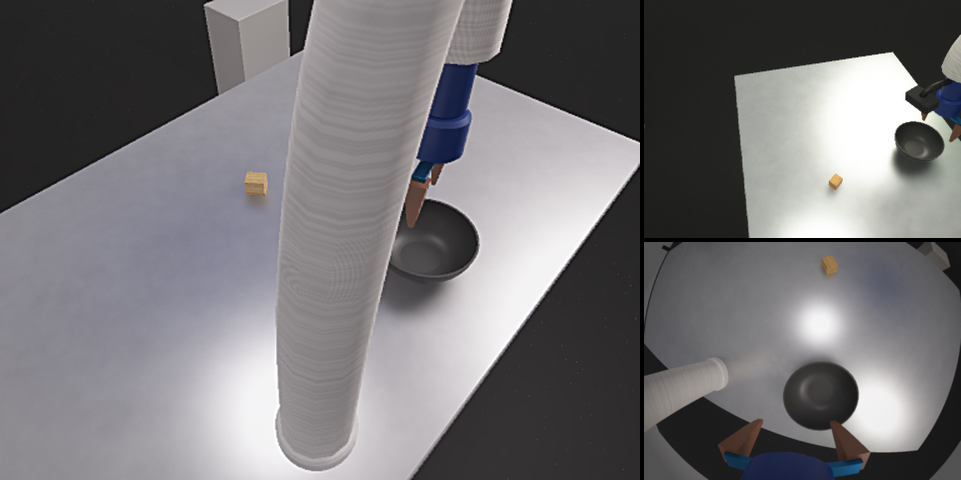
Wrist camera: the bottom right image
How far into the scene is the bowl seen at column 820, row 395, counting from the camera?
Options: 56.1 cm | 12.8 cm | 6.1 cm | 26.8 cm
26.8 cm
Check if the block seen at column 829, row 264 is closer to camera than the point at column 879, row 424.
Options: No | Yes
Yes
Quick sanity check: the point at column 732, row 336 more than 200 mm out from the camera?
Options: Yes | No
Yes
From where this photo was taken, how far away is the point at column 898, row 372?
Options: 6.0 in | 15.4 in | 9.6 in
9.6 in
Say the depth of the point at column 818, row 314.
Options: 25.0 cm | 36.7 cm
25.0 cm
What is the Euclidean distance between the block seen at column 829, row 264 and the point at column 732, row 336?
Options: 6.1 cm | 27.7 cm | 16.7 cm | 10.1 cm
27.7 cm
